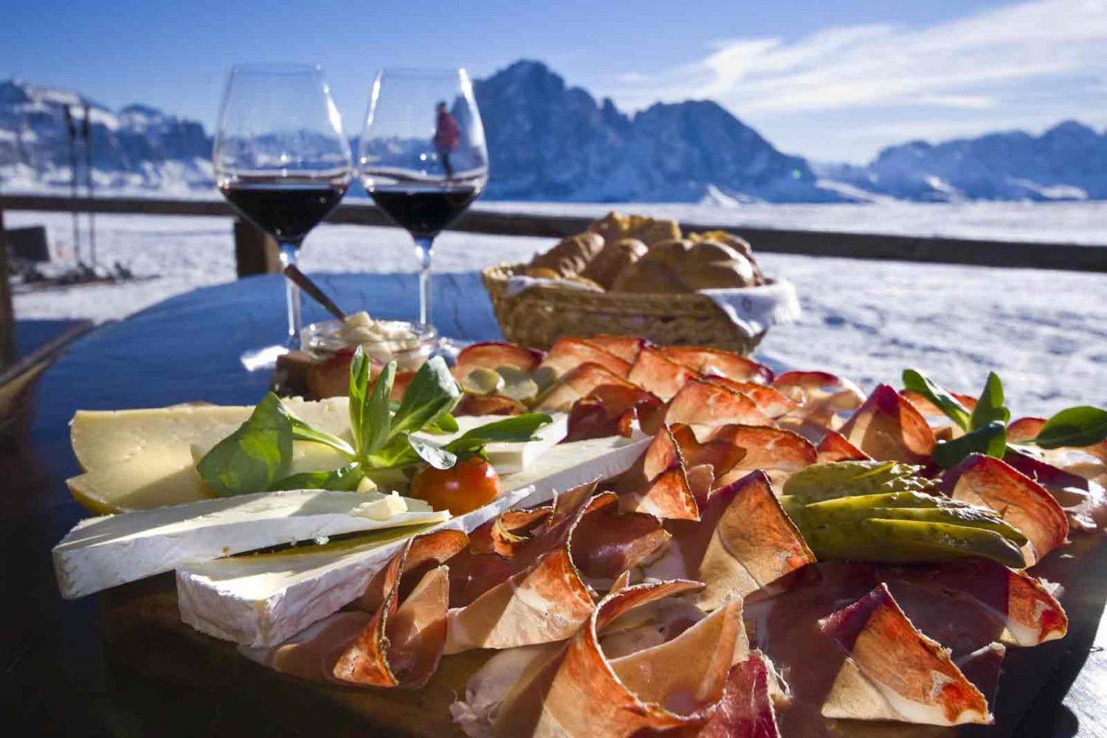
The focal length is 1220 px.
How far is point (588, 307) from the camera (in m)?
0.802
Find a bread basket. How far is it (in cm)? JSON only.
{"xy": [610, 314], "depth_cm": 79.6}
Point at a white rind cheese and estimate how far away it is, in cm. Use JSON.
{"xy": [350, 571], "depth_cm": 37.8}
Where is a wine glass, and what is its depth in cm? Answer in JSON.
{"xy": [281, 164], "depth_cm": 77.3}
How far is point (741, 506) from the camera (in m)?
0.398
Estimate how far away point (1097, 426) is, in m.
0.487
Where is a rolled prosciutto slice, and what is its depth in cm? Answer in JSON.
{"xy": [380, 627], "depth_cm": 34.8}
